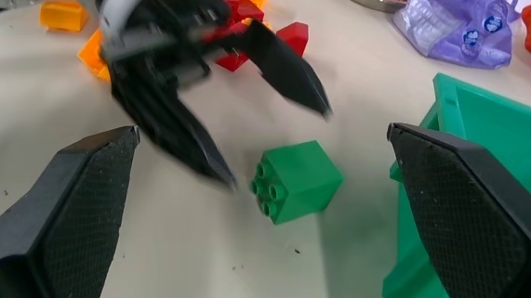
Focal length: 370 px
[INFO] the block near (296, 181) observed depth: 206 mm.
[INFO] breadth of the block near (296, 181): 52 mm.
